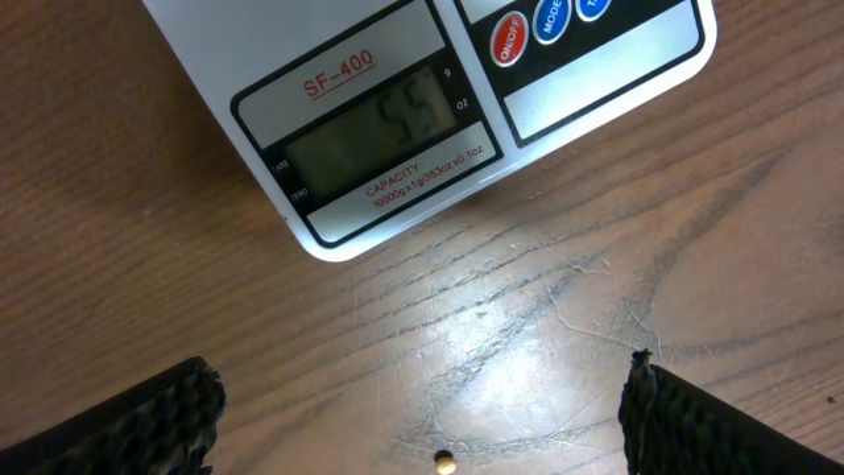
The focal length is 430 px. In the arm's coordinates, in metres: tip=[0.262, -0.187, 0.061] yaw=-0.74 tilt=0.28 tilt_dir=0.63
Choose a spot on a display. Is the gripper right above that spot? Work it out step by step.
Display: at (352, 147)
Going straight down, the gripper lands at: (411, 289)
Gap right in the picture: about -0.019 m
Gap up in the picture: about 0.054 m
Picture right, in the arm's axes = (cos(yaw), sin(yaw)) = (cos(-0.74), sin(-0.74)) = (0.738, -0.674)
Picture up, in the arm's axes = (-sin(yaw), cos(yaw)) = (0.674, 0.738)
Move = gap right * picture right + gap up * picture up = -0.019 * (0.738, -0.674) + 0.054 * (0.674, 0.738) = (0.022, 0.053) m
Target = tip + move = (0.262, -0.187) + (0.022, 0.053) = (0.284, -0.134) m
Distance to move = sqrt(0.022^2 + 0.053^2) = 0.057 m
Lined up (within 0.02 m)? 0.057 >= 0.02, so no
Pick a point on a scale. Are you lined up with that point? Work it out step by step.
Scale: at (388, 100)
Going straight down, the gripper lands at: (411, 289)
Gap right in the picture: about -0.009 m
Gap up in the picture: about 0.068 m
Picture right, in the arm's axes = (cos(yaw), sin(yaw)) = (cos(-0.74), sin(-0.74)) = (0.738, -0.674)
Picture up, in the arm's axes = (-sin(yaw), cos(yaw)) = (0.674, 0.738)
Move = gap right * picture right + gap up * picture up = -0.009 * (0.738, -0.674) + 0.068 * (0.674, 0.738) = (0.039, 0.056) m
Target = tip + move = (0.262, -0.187) + (0.039, 0.056) = (0.301, -0.131) m
Distance to move = sqrt(0.039^2 + 0.056^2) = 0.068 m
Lined up (within 0.02 m)? 0.068 >= 0.02, so no
